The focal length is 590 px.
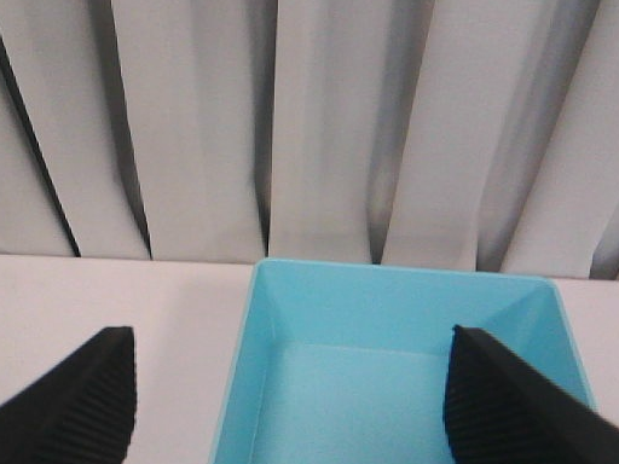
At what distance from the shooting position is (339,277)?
0.49m

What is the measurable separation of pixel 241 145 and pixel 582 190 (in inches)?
11.98

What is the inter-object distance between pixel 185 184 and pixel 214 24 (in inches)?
6.26

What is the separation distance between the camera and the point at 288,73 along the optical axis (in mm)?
462

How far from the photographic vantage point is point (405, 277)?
48.2 cm

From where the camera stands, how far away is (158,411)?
50.3 centimetres

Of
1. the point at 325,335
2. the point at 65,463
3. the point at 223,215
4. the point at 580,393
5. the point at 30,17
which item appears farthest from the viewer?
the point at 223,215

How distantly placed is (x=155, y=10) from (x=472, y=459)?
0.40 meters

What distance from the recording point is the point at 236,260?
0.63 metres

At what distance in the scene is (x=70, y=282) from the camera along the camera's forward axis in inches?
24.05

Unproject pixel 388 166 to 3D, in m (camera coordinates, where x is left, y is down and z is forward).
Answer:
(-0.075, -0.063, 0.569)

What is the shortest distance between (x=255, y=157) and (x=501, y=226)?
0.26 metres

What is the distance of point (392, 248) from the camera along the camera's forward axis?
61.7 centimetres

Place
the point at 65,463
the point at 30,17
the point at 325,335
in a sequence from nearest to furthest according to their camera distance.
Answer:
the point at 65,463
the point at 30,17
the point at 325,335

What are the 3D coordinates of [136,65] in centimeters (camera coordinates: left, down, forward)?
(13.7, -13.1, 46.6)

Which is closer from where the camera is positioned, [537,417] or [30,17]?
[537,417]

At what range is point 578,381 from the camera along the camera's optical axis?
1.337 feet

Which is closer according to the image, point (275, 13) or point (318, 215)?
point (275, 13)

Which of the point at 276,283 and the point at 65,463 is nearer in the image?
the point at 65,463

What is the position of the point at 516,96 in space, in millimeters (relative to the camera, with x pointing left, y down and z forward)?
(-165, -109, 483)

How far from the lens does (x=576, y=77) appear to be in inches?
18.68

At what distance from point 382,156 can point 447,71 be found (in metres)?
0.12

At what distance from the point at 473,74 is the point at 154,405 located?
0.38m
